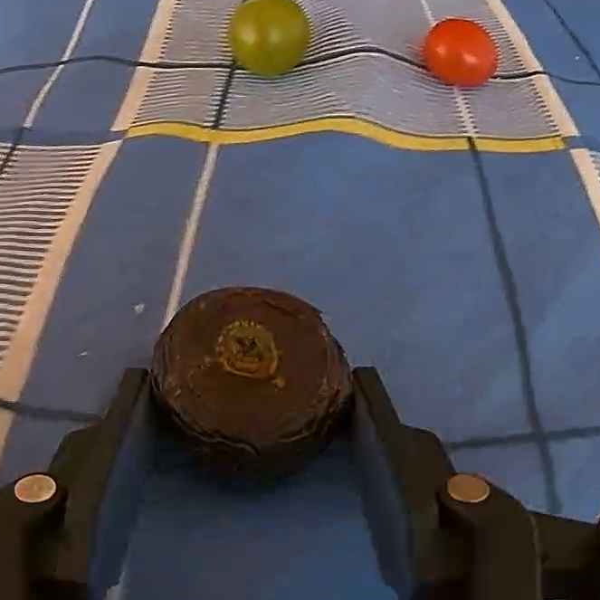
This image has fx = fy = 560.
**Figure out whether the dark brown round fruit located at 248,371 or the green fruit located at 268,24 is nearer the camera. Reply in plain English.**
Between the green fruit located at 268,24 and the dark brown round fruit located at 248,371, the one more in the foreground is the dark brown round fruit.

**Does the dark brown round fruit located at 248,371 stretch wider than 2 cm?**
Yep

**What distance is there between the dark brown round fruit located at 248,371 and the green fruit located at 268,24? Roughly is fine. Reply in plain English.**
As the crow flies, the dark brown round fruit located at 248,371 to the green fruit located at 268,24 is 0.14 m.

